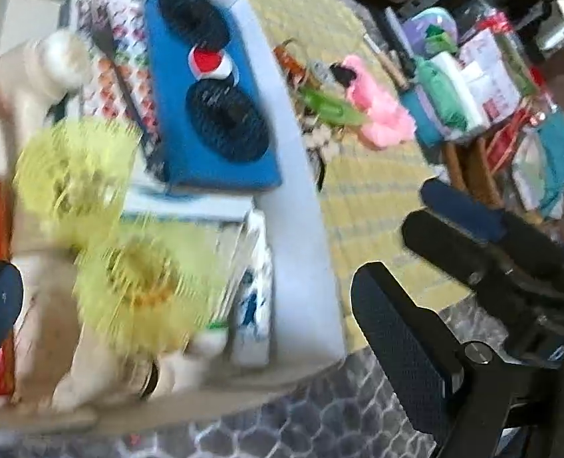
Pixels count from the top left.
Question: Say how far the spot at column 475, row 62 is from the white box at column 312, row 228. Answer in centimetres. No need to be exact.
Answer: 69 centimetres

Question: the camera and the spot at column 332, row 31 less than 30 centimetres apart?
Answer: No

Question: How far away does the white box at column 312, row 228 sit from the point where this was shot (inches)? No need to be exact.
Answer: 10 inches

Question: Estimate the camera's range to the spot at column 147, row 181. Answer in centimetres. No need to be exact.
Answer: 23 centimetres

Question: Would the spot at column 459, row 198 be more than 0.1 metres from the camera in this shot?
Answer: Yes

